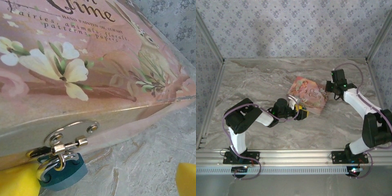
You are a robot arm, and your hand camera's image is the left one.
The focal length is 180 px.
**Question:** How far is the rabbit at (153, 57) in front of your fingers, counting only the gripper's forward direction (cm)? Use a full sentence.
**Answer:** Counting only the direction the gripper points, the rabbit at (153, 57) is ahead of the jaw tips by 5.7 cm.

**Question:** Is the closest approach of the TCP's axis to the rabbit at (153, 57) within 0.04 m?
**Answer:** nope

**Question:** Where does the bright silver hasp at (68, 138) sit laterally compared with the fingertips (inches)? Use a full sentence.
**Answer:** With respect to the gripper tips, the lateral displacement of the bright silver hasp at (68, 138) is 0.6 in to the left.

